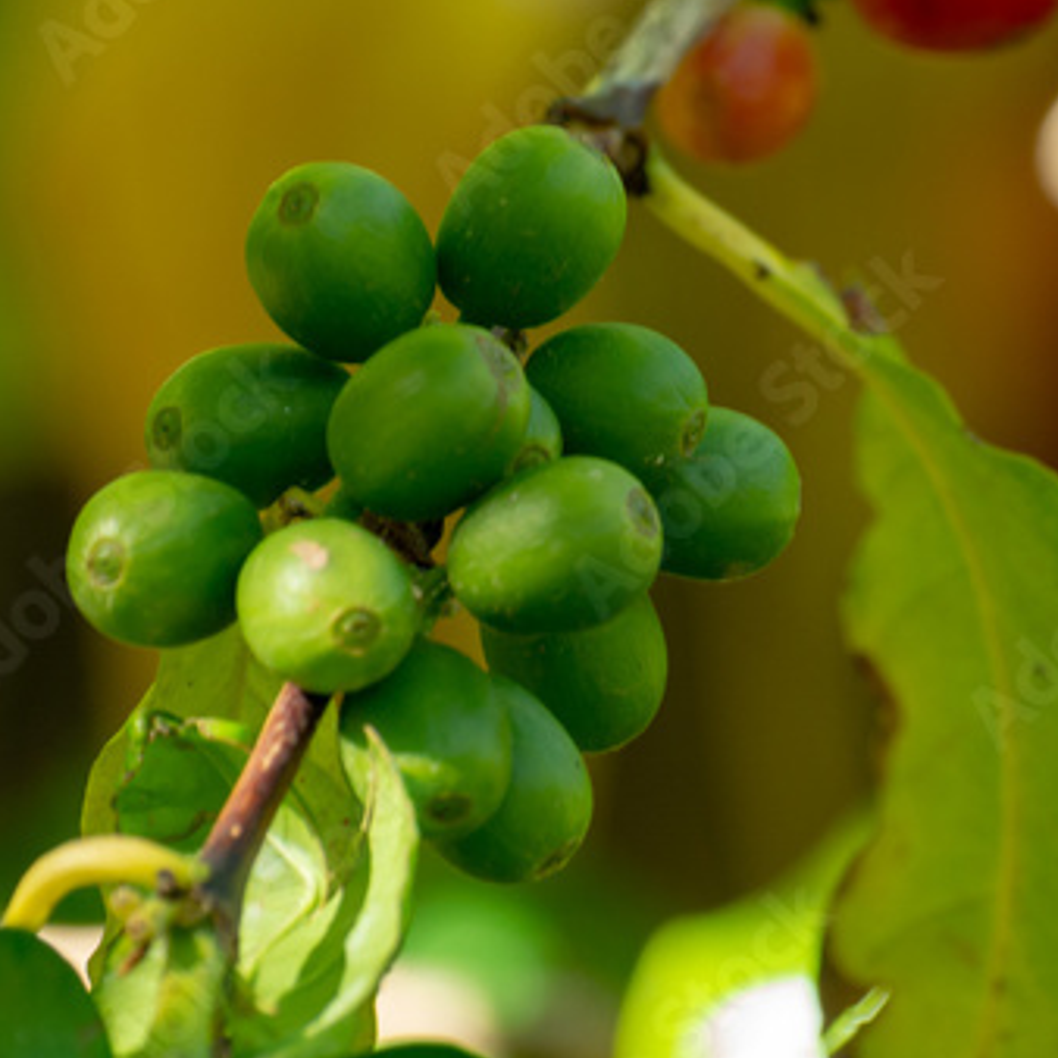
Query: How far into the scene is the cluster of green coffee cherries located at (446, 489), counting from the camera?
A: 207 mm B: 103 mm C: 414 mm
Result: A
Query: Give me the depth of the green coffee cherry located at (339, 261).
A: 718 mm B: 216 mm C: 393 mm
Result: B
Query: Guess how far the spot at (1034, 564) is from the lens.
A: 410 mm B: 241 mm C: 142 mm
Result: B
Query: Estimate how far from the lens the spot at (386, 408) is.
A: 298 mm B: 206 mm C: 431 mm D: 624 mm
Result: B
Query: Guess how far the spot at (292, 317) is from the lens.
A: 218 mm B: 442 mm C: 896 mm D: 107 mm
Result: A
Query: How much distance separates the camera from the spot at (712, 474)?
A: 221 mm B: 126 mm C: 72 mm
Result: A
Query: I need the actual distance from the spot at (712, 474) to the green coffee cherry located at (339, 261), not the on-screen one.
A: 8 mm B: 45 mm C: 14 mm D: 25 mm
Result: D
